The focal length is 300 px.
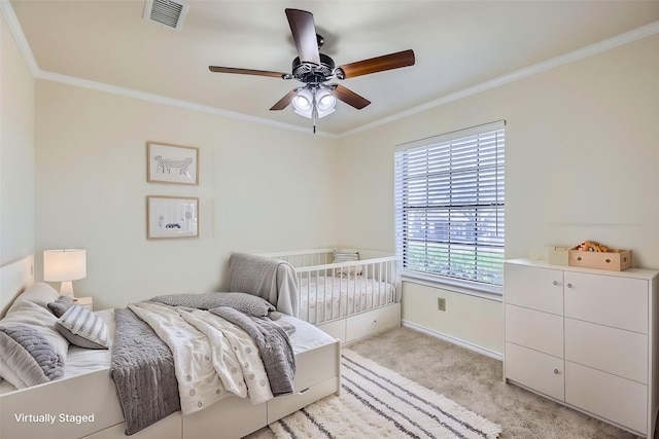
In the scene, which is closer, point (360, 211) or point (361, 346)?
point (361, 346)

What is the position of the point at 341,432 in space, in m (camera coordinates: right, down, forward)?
(0.07, 1.22, 1.72)

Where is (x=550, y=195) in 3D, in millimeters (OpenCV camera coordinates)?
(1706, -183, 2318)

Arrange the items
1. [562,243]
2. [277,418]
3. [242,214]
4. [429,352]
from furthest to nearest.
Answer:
1. [242,214]
2. [429,352]
3. [562,243]
4. [277,418]

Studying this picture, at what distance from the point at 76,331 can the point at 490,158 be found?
3231 millimetres

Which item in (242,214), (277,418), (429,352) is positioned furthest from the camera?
(242,214)

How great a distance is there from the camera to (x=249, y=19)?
1759 millimetres

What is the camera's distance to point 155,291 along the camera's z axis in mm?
2883

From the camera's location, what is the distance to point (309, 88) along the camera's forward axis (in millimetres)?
2037

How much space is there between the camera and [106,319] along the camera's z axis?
227 centimetres

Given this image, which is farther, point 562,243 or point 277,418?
point 562,243

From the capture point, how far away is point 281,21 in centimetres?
178

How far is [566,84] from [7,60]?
370cm

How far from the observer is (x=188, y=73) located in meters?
2.43

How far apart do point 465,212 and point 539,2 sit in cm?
168

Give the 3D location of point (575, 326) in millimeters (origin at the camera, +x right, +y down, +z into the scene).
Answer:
(1562, 681, 1909)

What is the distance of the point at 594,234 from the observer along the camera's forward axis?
6.90ft

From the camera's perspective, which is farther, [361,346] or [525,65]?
[361,346]

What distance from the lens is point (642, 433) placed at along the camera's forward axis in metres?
1.67

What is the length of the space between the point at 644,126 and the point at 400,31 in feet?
5.46

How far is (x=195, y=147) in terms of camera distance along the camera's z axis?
3100mm

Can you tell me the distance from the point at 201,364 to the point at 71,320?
0.79 m

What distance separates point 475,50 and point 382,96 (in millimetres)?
930
